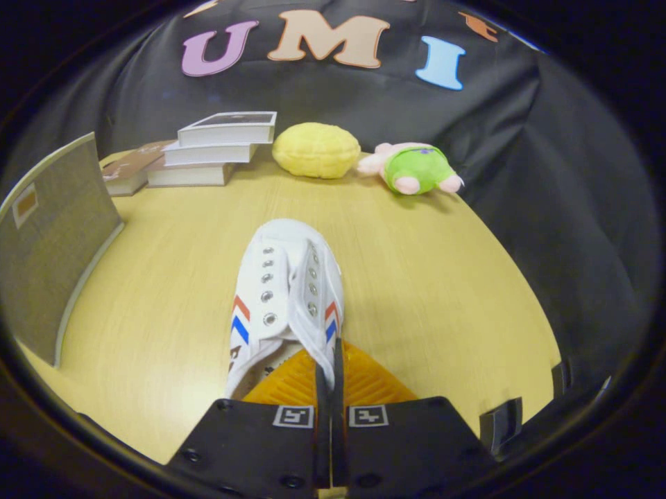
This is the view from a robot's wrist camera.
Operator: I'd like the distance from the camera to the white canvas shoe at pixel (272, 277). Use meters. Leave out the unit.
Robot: 0.16
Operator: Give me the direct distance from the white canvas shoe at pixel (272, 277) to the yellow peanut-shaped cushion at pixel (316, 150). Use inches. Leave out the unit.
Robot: 12
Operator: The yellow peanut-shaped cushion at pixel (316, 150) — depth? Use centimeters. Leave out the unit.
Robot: 36
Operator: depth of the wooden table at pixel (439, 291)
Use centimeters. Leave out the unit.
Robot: 25
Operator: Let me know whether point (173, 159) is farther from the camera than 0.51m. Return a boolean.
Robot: False
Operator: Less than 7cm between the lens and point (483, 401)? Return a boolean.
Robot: False
